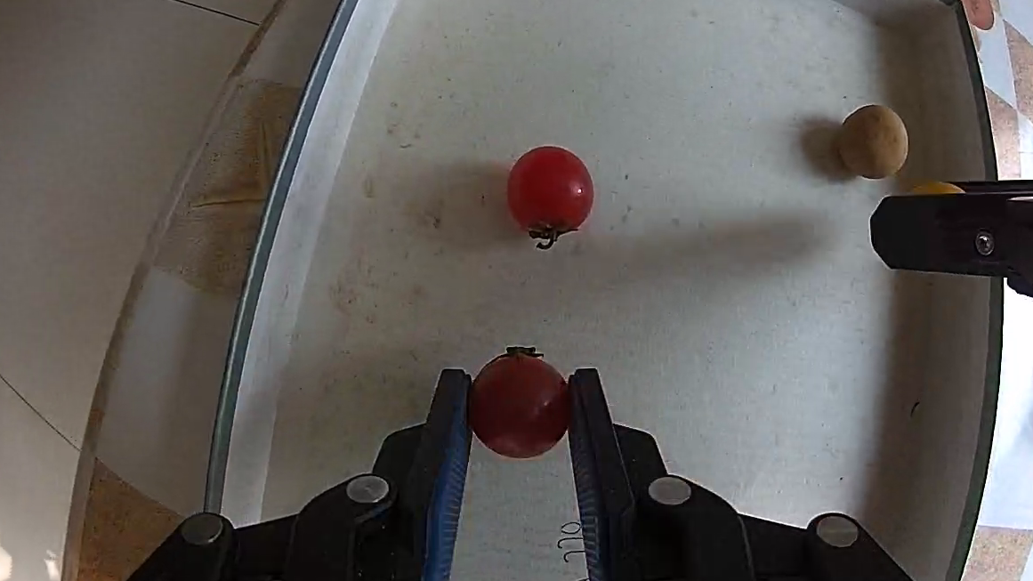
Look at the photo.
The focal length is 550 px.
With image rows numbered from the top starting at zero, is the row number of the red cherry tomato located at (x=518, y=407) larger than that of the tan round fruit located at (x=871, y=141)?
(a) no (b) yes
(b) yes
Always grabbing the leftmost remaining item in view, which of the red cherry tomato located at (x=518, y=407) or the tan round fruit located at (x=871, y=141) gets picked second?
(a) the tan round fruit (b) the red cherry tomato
(a) the tan round fruit
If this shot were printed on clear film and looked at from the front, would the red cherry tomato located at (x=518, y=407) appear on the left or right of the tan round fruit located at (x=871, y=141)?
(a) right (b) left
(b) left
